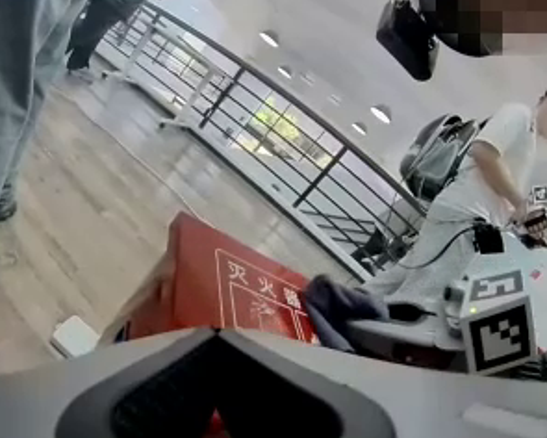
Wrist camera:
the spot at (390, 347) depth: 27.7 cm.
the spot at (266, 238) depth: 211.4 cm.
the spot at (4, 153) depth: 32.3 cm.
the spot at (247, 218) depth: 217.1 cm.
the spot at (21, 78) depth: 28.0 cm.
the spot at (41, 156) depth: 90.5 cm.
